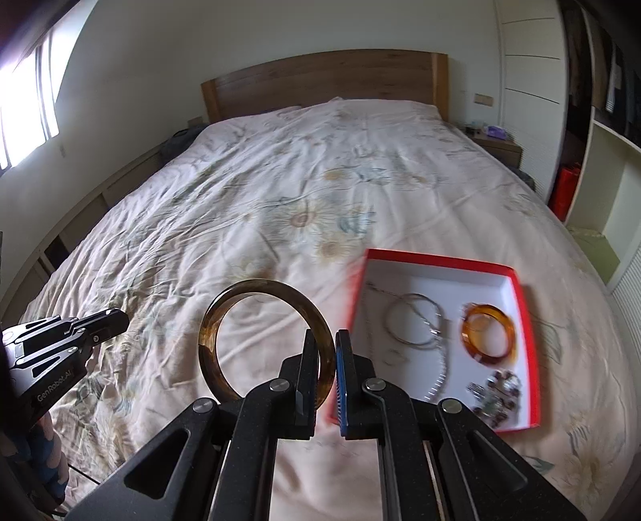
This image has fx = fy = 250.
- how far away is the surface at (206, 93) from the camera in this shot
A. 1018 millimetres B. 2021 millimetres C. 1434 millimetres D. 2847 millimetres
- C. 1434 millimetres
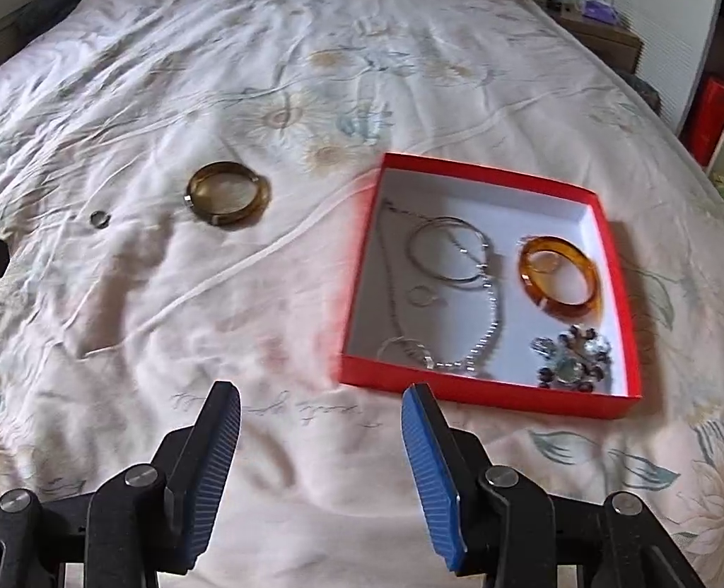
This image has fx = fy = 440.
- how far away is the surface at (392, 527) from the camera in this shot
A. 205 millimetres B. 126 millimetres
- A. 205 millimetres
